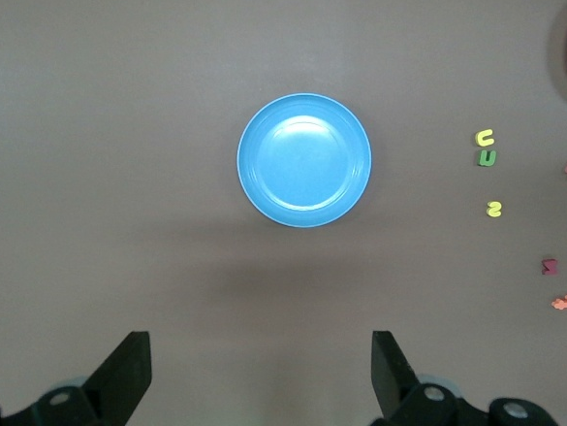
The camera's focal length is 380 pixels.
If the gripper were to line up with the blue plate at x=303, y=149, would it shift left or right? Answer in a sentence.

To grasp the blue plate at x=303, y=149, the jaws have to slide right.

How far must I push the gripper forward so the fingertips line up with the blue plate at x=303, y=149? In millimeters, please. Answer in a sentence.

The along-axis distance from the fingertips to the blue plate at x=303, y=149 works out to 415 mm.

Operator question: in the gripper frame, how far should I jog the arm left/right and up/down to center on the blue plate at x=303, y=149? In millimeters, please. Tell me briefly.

You'd move 36 mm right and 98 mm up.

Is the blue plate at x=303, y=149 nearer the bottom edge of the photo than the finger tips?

No.

